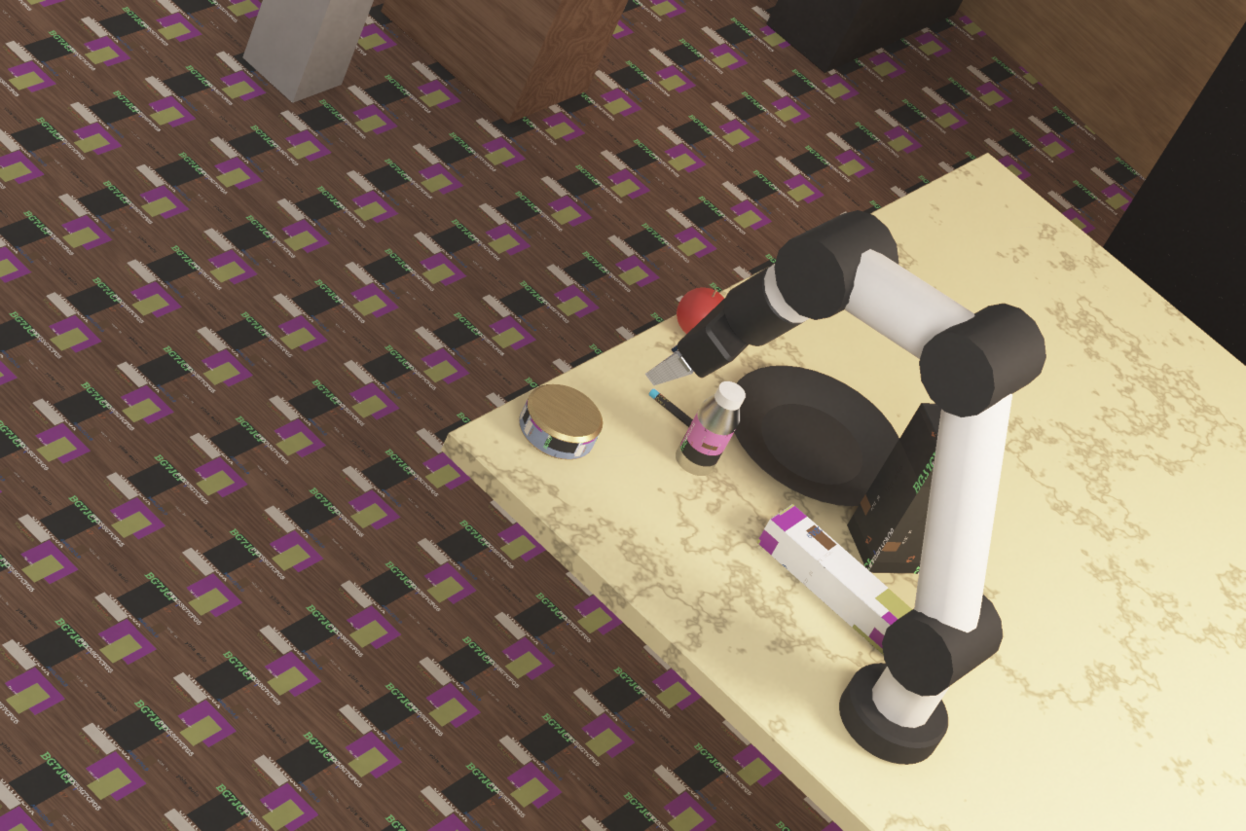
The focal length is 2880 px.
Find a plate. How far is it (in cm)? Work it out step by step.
Position in the image: (813, 433)
Edge pixels: (745, 392), (877, 472)
Size in pixels = √((877 - 745)² + (472 - 392)²) = 154 px
Physical size ≈ 17.2 cm
Depth = focal length · physical size / size in pixels = 2880 · 17.2 / 154 = 321.7 cm
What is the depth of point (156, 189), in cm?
439.6
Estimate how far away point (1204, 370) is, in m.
3.59
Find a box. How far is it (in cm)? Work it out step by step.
Position in the image: (832, 574)
Edge pixels: (817, 596), (852, 557)
Size in pixels = √((852 - 817)² + (596 - 557)²) = 52 px
Physical size ≈ 5.5 cm
Depth = focal length · physical size / size in pixels = 2880 · 5.5 / 52 = 304.6 cm
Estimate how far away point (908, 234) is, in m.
3.56
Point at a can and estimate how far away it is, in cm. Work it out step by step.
Position in the image: (561, 421)
Edge pixels: (525, 404), (596, 439)
Size in pixels = √((596 - 525)² + (439 - 404)²) = 79 px
Physical size ≈ 8.4 cm
Depth = focal length · physical size / size in pixels = 2880 · 8.4 / 79 = 306.2 cm
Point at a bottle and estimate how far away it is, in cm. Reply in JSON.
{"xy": [711, 430], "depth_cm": 305.4}
